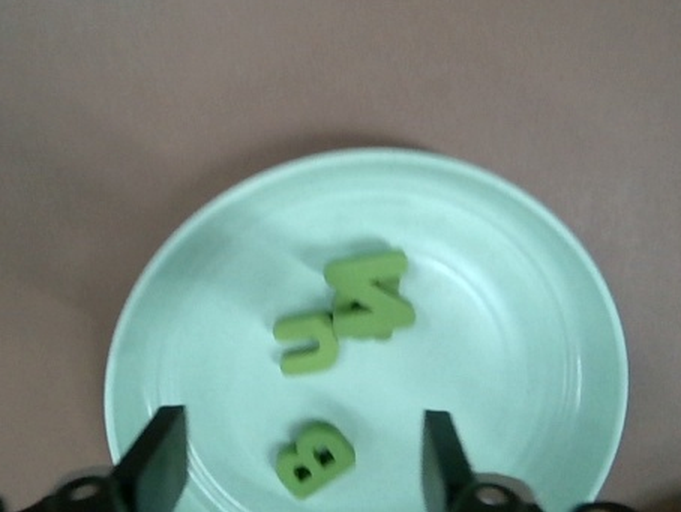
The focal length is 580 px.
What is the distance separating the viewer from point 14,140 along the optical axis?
0.699ft

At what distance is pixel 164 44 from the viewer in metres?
0.21

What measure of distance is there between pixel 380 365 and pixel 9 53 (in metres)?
0.18

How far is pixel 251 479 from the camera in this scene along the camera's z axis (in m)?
0.25

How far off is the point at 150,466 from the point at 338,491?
0.444 ft

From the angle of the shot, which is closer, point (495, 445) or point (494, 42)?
point (494, 42)

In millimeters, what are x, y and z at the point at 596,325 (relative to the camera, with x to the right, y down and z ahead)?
(96, 26, 218)

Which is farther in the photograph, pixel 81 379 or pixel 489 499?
pixel 81 379

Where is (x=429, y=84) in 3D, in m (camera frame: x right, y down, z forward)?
(0.034, -0.064, 0.216)

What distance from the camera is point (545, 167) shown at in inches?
8.91

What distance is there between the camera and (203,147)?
218 mm

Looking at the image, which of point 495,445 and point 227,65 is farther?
point 495,445

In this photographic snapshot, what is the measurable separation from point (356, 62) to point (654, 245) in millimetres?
142

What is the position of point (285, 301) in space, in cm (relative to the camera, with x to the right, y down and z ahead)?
(-2.1, 1.7, 22.9)

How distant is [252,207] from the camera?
0.686 feet

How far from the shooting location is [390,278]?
0.22m

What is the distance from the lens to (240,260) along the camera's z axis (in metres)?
0.22

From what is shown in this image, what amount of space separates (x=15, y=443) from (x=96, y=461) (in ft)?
0.11

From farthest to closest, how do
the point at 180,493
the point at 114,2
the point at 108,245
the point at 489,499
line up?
the point at 108,245 → the point at 114,2 → the point at 180,493 → the point at 489,499

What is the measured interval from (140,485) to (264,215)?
0.11 metres

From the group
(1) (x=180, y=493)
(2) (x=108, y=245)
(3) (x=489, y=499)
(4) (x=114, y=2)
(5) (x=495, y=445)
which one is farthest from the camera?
(5) (x=495, y=445)

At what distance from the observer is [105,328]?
0.23m

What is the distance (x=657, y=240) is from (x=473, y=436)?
11.1 cm
